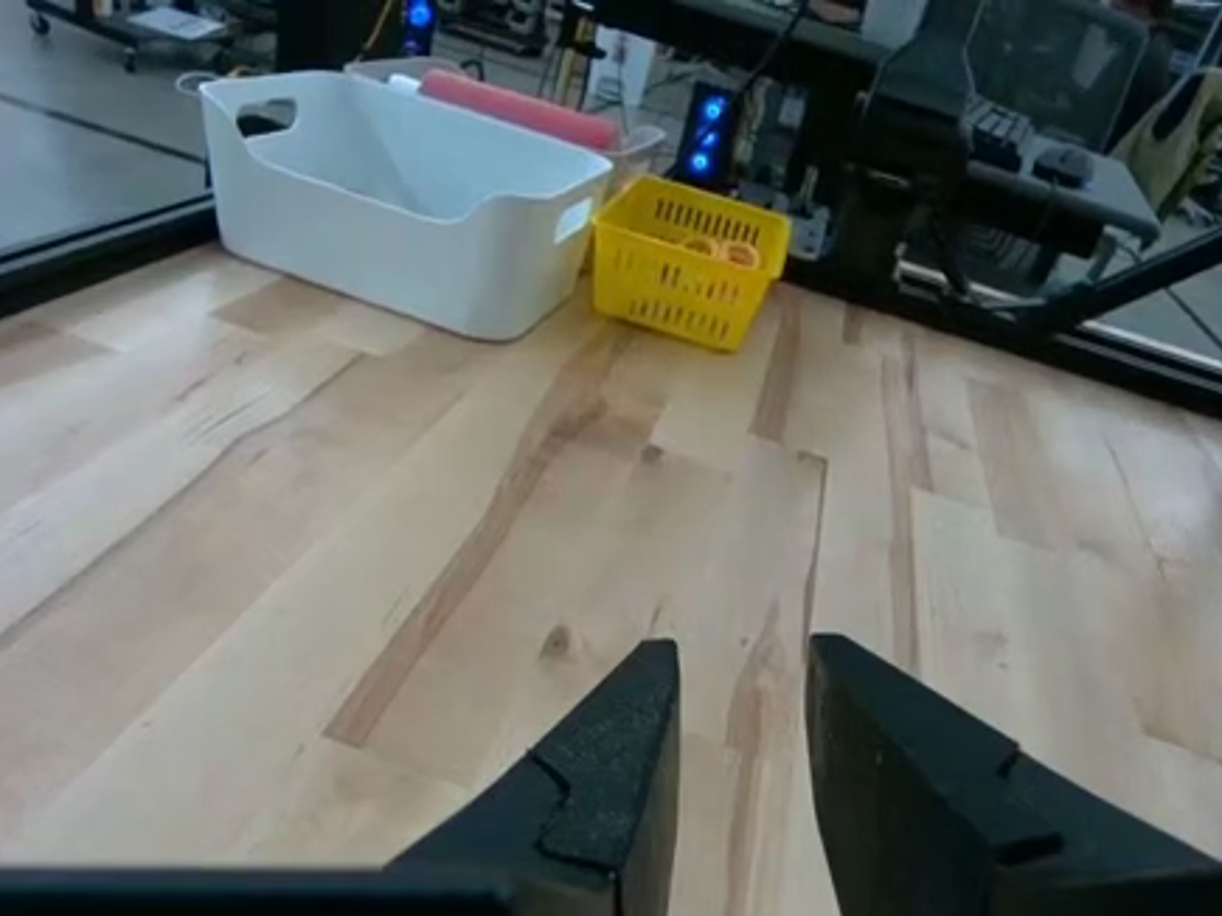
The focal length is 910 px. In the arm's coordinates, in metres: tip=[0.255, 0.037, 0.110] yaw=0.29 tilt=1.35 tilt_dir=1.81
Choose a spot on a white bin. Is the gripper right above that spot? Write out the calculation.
White bin: at (422, 226)
Going straight down, the gripper lands: below the picture
Offset right in the picture ≈ -0.115 m
Offset up in the picture ≈ 0.374 m
Picture right, in the arm's axes = (cos(yaw), sin(yaw)) = (cos(0.29), sin(0.29)) = (0.958, 0.286)
Picture up, in the arm's axes = (-sin(yaw), cos(yaw)) = (-0.286, 0.958)
Move = offset right × picture right + offset up × picture up = -0.115 × (0.958, 0.286) + 0.374 × (-0.286, 0.958) = (-0.217, 0.325) m
New position = tip + move = (0.255, 0.037) + (-0.217, 0.325) = (0.038, 0.362) m
Distance to move = √((-0.217)² + 0.325²) = 0.391 m
Lined up (within 0.02 m)? 0.391 ≥ 0.02, so no
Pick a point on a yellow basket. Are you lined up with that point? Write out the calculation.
Yellow basket: at (672, 290)
Going straight down, the gripper lands: below the picture
Offset right in the picture ≈ 0.019 m
Offset up in the picture ≈ 0.436 m
Picture right, in the arm's axes = (cos(yaw), sin(yaw)) = (cos(0.29), sin(0.29)) = (0.958, 0.286)
Picture up, in the arm's axes = (-sin(yaw), cos(yaw)) = (-0.286, 0.958)
Move = offset right × picture right + offset up × picture up = 0.019 × (0.958, 0.286) + 0.436 × (-0.286, 0.958) = (-0.106, 0.423) m
New position = tip + move = (0.255, 0.037) + (-0.106, 0.423) = (0.149, 0.460) m
Distance to move = √((-0.106)² + 0.423²) = 0.436 m
Lined up (within 0.02 m)? 0.436 ≥ 0.02, so no
